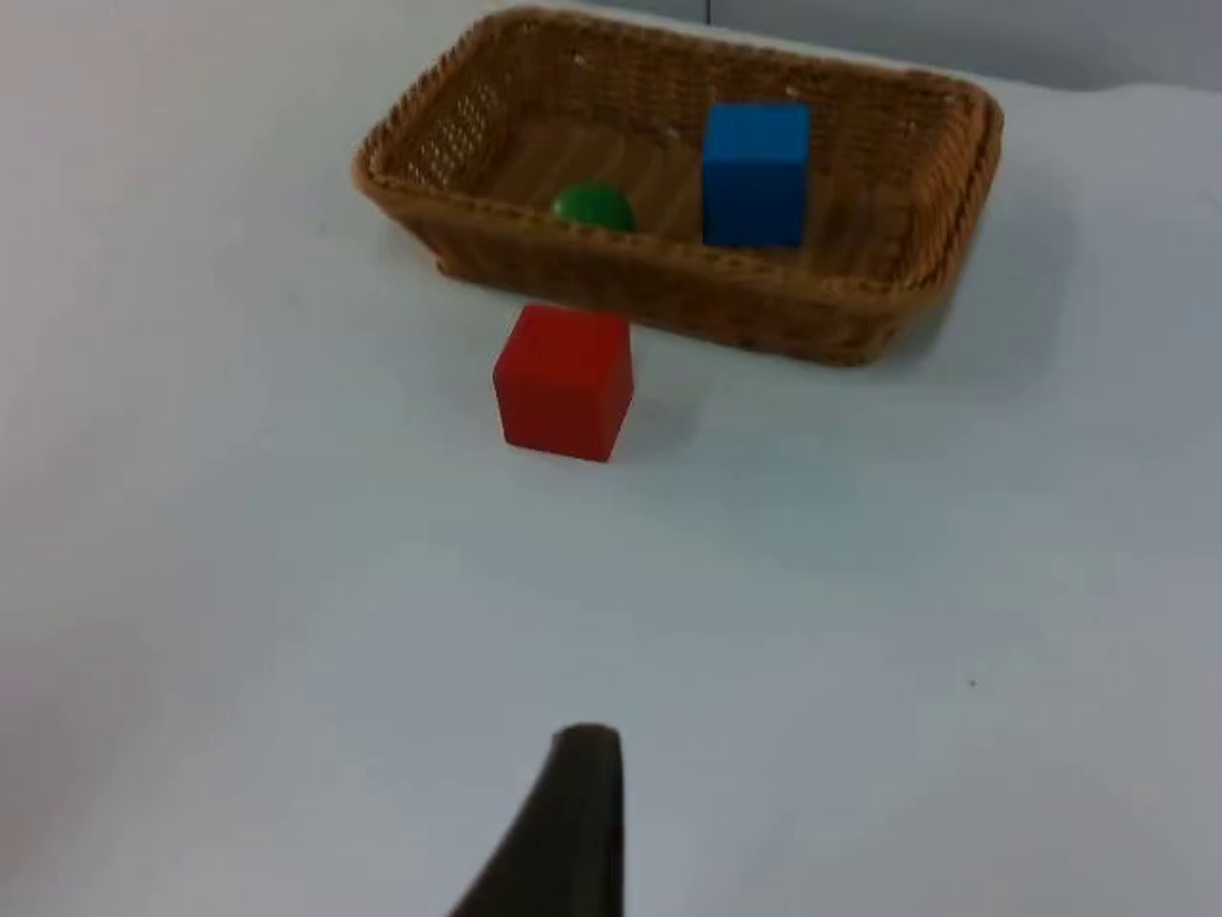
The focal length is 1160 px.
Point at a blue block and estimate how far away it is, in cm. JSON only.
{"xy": [757, 144], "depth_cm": 56.0}
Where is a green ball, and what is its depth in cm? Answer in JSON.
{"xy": [587, 201], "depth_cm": 56.4}
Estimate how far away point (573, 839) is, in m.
0.090
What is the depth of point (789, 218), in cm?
57.5
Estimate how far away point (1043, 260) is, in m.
0.599
